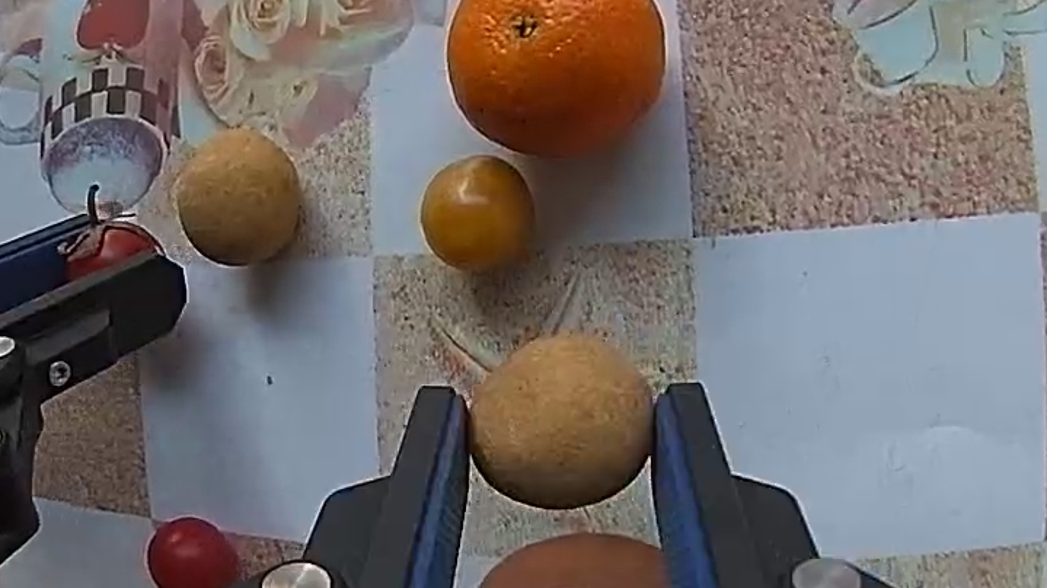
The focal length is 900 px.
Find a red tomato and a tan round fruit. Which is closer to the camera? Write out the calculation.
Red tomato: pixel (192, 559), depth ~ 17.3 cm
Tan round fruit: pixel (564, 408), depth ~ 11.3 cm
Comparison: 11.3 < 17.3
Closer: tan round fruit
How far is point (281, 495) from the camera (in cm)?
18.4
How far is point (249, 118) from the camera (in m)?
0.20
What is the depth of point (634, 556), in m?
0.16
